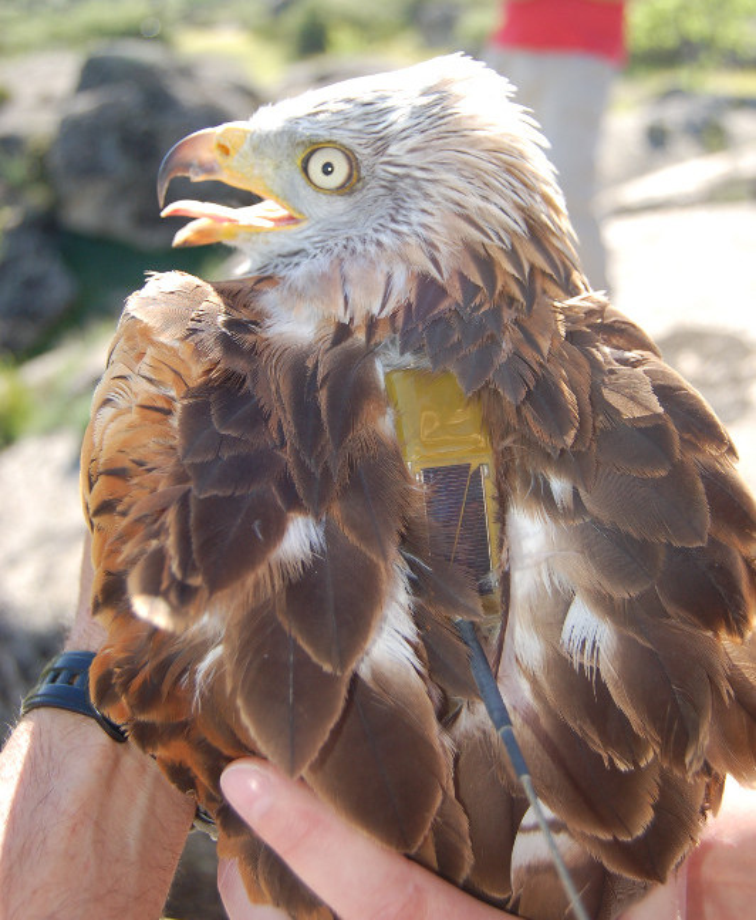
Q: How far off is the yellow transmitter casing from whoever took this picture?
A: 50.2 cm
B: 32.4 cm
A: B
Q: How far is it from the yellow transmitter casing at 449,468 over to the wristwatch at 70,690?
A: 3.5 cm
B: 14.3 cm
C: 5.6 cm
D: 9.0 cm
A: B
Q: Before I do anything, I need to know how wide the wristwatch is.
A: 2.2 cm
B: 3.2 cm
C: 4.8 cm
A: B
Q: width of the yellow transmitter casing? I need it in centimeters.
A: 2.0 cm
